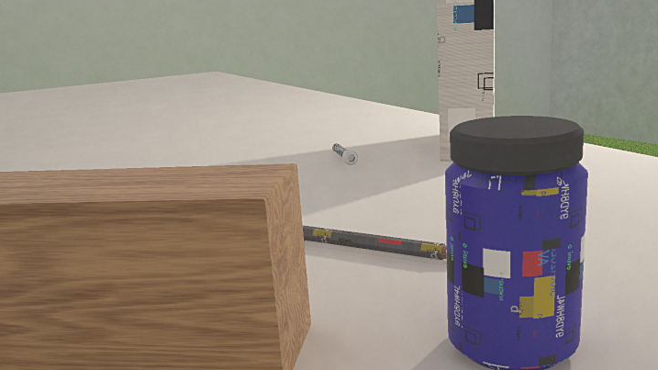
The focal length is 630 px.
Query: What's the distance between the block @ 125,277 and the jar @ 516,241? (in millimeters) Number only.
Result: 165
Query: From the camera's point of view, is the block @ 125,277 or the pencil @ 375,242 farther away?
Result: pencil
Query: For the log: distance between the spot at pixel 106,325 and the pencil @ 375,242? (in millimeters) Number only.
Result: 193
